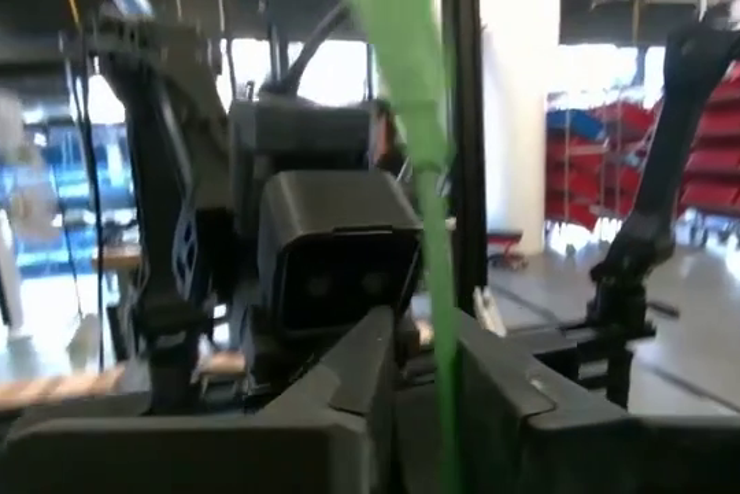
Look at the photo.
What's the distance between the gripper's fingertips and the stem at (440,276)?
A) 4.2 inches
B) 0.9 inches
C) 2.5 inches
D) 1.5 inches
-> B
